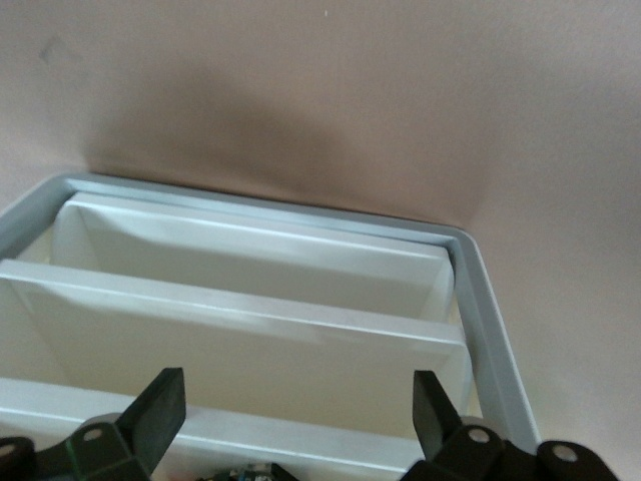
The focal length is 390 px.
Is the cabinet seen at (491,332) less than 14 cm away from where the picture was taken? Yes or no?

no

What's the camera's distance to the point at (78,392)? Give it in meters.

The point at (78,392) sits about 0.175 m away.

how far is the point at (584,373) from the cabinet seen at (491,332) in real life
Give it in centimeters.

Best guess: 22.2 cm.

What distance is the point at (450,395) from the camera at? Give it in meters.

The depth is 0.205 m.

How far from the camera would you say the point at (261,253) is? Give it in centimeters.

That's 26.8 cm.

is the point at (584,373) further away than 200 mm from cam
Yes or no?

yes

